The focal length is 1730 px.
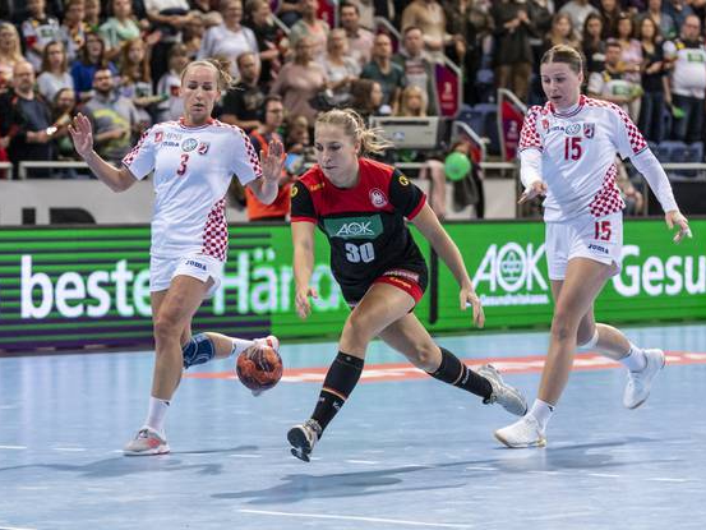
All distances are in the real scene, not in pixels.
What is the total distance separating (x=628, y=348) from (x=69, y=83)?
30.2 ft

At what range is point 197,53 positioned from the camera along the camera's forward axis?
2048 centimetres

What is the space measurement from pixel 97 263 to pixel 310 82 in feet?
15.4

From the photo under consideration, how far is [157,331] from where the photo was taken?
10.1m

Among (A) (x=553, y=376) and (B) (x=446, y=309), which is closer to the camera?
(A) (x=553, y=376)

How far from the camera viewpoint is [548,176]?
1066 cm

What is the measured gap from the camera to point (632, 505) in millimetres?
8149

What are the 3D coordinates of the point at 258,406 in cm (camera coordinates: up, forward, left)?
(-102, 1250, 68)

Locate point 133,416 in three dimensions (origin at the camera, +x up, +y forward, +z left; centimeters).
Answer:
(-104, 1184, 150)

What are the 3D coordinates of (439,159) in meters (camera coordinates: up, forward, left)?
(1.31, 21.36, -1.07)

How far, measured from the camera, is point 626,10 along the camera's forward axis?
83.8 feet

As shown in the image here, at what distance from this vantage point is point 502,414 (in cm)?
1208

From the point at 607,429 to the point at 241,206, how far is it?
8810mm

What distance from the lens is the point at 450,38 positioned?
24110 mm

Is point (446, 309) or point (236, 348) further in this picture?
point (446, 309)

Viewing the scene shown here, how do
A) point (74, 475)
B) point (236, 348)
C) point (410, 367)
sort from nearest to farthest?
point (74, 475) → point (236, 348) → point (410, 367)

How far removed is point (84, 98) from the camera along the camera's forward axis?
18.9 m

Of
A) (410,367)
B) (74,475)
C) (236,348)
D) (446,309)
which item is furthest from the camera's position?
(446,309)

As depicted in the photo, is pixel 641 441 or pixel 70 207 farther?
pixel 70 207

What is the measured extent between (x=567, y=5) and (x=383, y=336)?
1554 centimetres

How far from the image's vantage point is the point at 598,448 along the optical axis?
33.5 feet

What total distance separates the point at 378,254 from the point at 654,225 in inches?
446

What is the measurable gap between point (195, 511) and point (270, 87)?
44.6ft
